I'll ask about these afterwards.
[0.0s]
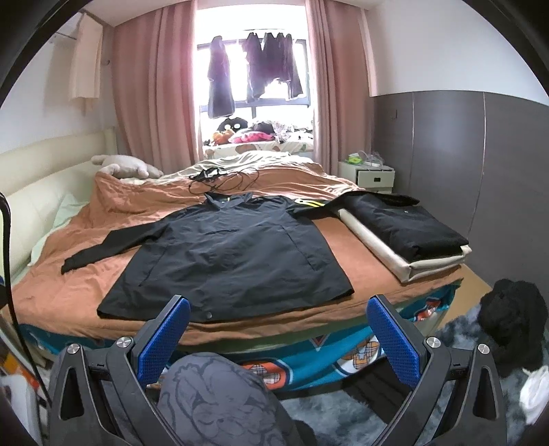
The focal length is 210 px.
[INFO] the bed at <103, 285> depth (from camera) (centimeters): 42
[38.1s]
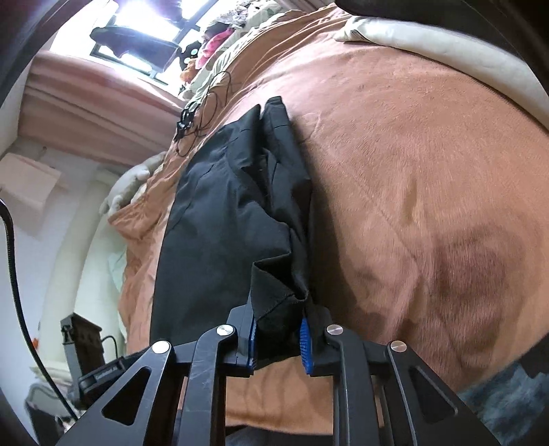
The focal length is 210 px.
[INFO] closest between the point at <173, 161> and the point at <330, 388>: point at <330, 388>
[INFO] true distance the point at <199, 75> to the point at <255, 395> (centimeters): 183
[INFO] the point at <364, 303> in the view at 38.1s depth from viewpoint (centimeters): 12
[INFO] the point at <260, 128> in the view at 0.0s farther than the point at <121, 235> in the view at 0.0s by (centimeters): 133
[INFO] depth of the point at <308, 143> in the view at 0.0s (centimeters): 198
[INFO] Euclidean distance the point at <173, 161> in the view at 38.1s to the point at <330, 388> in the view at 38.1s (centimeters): 98
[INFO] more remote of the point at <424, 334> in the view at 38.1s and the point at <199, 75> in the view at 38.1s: point at <199, 75> in the view at 38.1s
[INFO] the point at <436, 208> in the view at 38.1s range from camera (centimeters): 10
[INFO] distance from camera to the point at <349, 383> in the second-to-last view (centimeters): 56
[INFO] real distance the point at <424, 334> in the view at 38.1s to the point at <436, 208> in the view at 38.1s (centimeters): 7
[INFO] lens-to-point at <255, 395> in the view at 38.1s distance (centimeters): 15
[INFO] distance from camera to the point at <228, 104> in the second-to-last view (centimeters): 201
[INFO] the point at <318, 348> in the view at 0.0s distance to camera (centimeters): 46
